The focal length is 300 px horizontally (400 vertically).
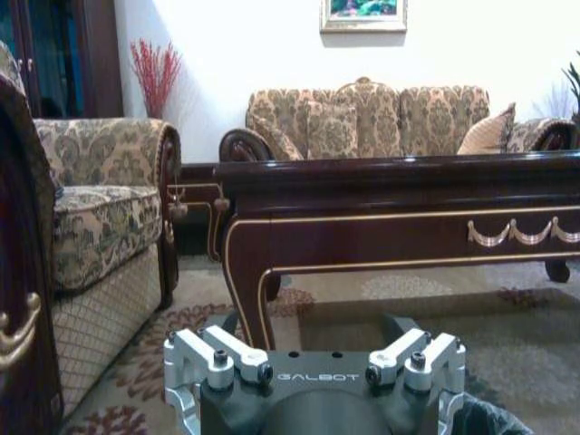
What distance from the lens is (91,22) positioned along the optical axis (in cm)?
216.1

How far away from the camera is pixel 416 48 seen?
8.537ft

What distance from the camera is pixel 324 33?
256.5 cm

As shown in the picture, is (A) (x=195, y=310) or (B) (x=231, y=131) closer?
(A) (x=195, y=310)

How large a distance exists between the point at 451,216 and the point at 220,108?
2257 mm

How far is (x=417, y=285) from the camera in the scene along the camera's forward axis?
4.921ft

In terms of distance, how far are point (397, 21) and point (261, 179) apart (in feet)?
8.064

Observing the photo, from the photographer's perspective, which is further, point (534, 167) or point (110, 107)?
point (110, 107)

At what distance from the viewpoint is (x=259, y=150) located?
5.827 feet

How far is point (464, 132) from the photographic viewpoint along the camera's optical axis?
2.335m

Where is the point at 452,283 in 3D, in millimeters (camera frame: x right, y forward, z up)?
(822, 1499, -256)

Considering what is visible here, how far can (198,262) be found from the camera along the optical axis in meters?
1.901

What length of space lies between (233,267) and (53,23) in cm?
248.5

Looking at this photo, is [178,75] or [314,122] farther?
[178,75]

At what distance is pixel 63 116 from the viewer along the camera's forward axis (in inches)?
88.90

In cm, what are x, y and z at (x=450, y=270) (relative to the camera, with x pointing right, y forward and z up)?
(90.9, 167.7, -23.2)

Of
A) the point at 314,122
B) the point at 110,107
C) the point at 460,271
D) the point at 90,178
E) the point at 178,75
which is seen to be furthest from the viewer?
the point at 178,75

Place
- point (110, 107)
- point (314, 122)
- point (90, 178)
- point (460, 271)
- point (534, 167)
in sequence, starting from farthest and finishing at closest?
point (110, 107), point (314, 122), point (460, 271), point (90, 178), point (534, 167)

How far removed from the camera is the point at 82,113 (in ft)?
7.351

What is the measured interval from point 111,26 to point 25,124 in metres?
2.333

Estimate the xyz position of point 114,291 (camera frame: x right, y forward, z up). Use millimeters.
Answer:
(-559, 912, -175)

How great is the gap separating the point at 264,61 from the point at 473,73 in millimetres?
1890

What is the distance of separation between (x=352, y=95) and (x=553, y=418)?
2.007 m
